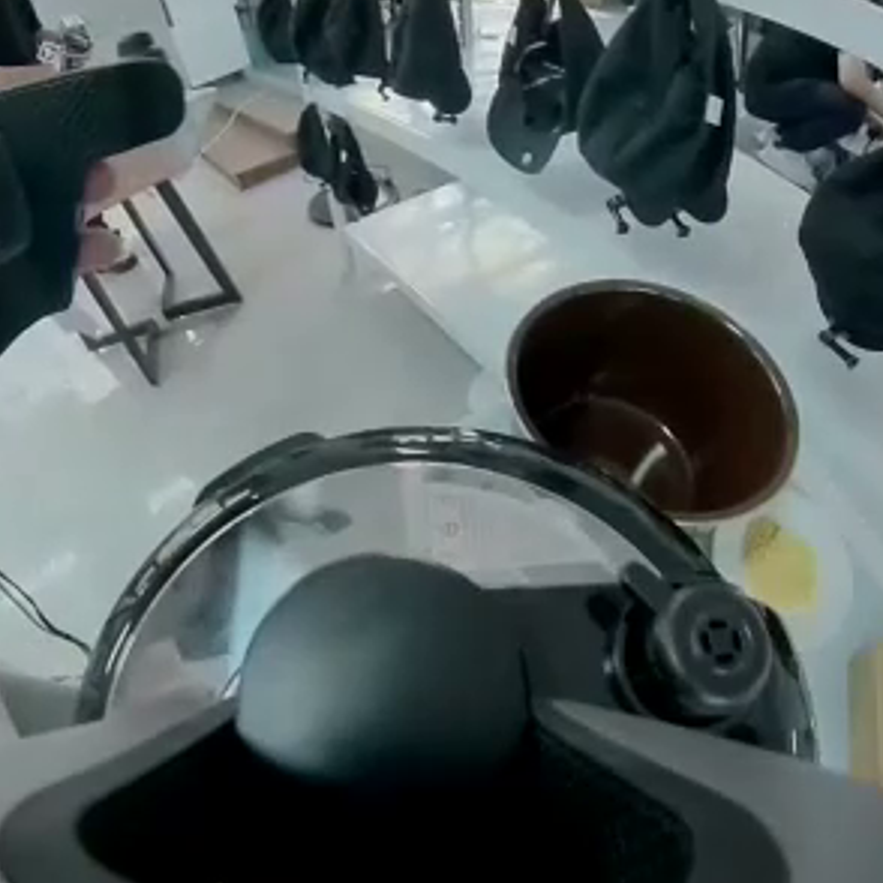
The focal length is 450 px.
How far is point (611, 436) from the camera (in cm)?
41.3
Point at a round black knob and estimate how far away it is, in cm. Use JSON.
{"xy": [373, 668], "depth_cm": 9.5}
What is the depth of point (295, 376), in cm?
140.0
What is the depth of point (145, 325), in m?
1.508
